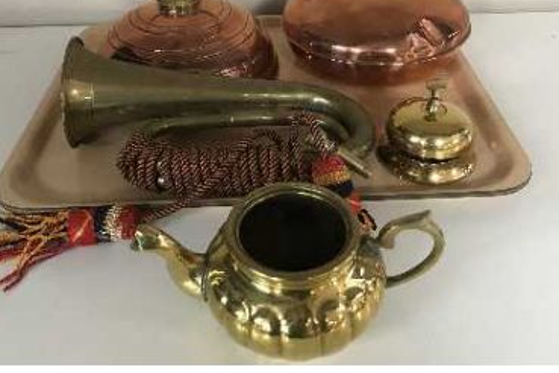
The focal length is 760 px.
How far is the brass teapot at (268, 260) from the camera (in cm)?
45.2
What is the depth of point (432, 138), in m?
0.607
